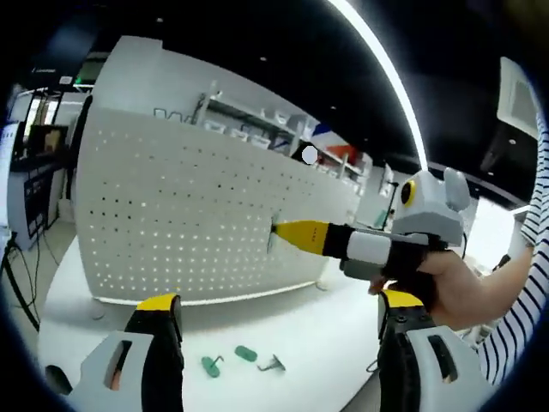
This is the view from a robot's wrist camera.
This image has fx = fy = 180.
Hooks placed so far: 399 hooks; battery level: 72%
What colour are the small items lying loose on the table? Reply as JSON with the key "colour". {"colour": "green"}
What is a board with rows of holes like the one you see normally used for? Hanging tools and other items on hooks
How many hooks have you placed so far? 399 hooks
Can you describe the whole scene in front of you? A white board full of small holes stands on a white table, with a few small green items lying in front of it. On the right, a hand at the end of a striped sleeve holds a gripper with a yellow tip up to the board. Behind it are shelves and a dark ceiling with a bright curved strip light.
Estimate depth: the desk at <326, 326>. about 40.7 cm
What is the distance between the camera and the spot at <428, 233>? about 11.1 cm
